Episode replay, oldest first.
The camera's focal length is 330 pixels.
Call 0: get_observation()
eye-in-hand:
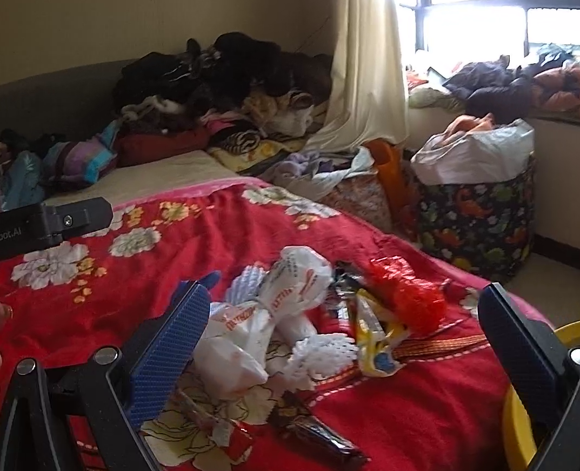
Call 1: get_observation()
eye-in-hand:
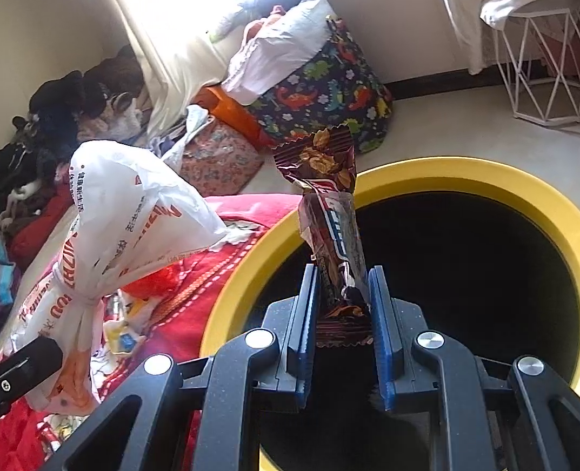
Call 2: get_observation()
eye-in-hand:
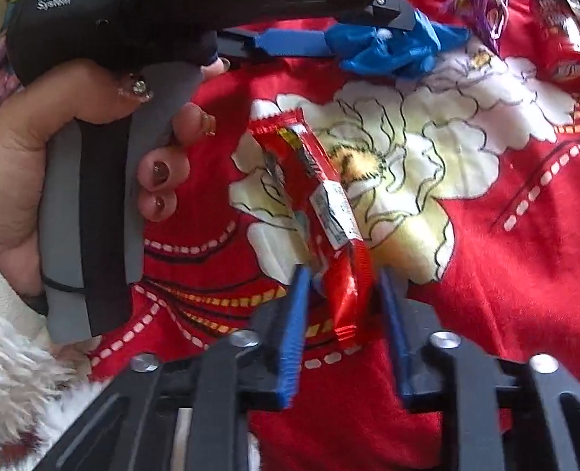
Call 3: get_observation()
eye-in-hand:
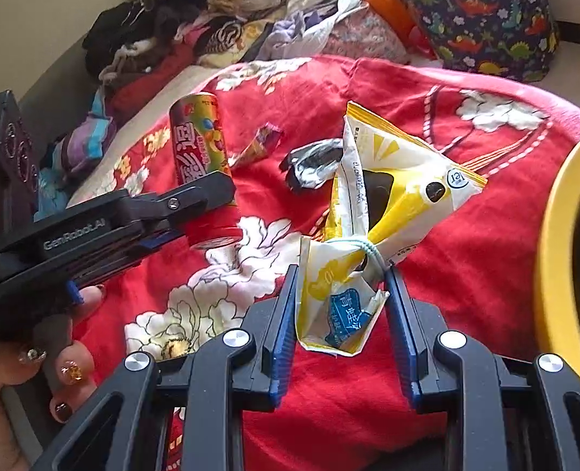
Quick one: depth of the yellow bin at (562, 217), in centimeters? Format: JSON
{"value_cm": 13}
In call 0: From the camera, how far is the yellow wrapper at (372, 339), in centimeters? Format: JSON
{"value_cm": 27}
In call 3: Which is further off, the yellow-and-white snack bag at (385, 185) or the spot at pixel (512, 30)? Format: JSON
{"value": "spot at pixel (512, 30)"}
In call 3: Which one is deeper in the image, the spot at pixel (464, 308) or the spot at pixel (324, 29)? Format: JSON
{"value": "spot at pixel (324, 29)"}
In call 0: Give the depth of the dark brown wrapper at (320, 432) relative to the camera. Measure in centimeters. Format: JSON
{"value_cm": 21}
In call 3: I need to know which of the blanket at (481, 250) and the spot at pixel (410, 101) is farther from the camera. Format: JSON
{"value": "spot at pixel (410, 101)"}
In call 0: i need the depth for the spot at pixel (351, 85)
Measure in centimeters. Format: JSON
{"value_cm": 170}
